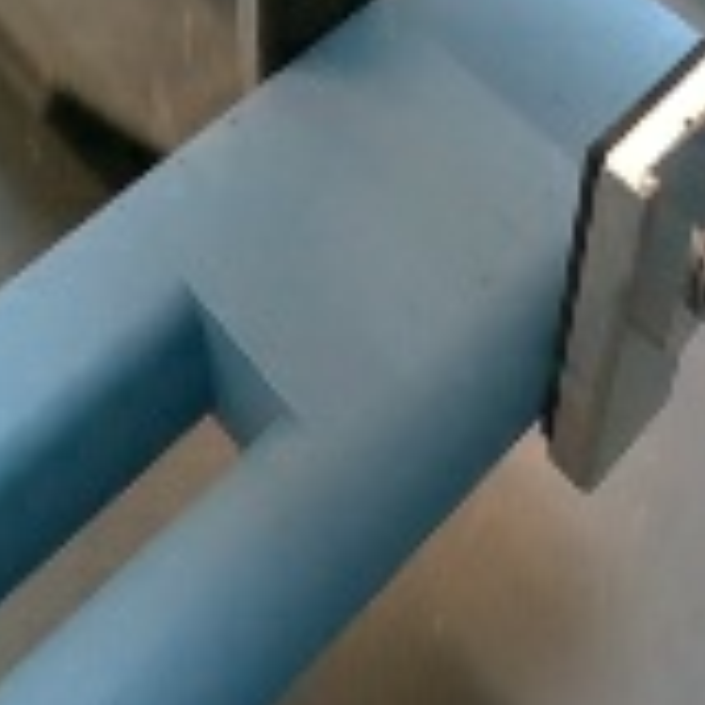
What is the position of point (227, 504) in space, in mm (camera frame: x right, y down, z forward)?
(-14, 13, 114)

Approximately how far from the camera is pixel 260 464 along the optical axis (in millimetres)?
116

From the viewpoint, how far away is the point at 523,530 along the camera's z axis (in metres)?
0.200

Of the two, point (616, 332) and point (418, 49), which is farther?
point (418, 49)

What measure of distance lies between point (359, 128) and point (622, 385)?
0.145 feet

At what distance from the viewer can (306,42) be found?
149mm

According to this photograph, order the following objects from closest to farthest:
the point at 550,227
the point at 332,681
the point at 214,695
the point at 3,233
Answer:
the point at 214,695 < the point at 550,227 < the point at 332,681 < the point at 3,233

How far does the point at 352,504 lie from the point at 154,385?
0.028m

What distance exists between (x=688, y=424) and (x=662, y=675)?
0.152 ft

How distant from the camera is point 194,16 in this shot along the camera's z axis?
27.4cm

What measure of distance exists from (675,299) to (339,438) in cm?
3.9

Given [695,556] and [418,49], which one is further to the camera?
[695,556]

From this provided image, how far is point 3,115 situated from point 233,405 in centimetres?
16.1

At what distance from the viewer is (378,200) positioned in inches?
5.26

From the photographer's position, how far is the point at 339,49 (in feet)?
0.484

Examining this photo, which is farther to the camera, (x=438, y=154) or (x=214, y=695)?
(x=438, y=154)

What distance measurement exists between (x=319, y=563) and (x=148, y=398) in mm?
28

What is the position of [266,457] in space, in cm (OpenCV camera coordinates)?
(-1.0, 0.9, 11.6)

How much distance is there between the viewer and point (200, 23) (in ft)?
0.892

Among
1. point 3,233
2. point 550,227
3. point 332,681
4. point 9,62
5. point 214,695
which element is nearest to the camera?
point 214,695

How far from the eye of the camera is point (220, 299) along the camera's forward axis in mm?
126

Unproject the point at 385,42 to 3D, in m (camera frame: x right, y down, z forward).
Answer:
(0.005, -0.033, 0.149)

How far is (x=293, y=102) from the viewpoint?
142mm
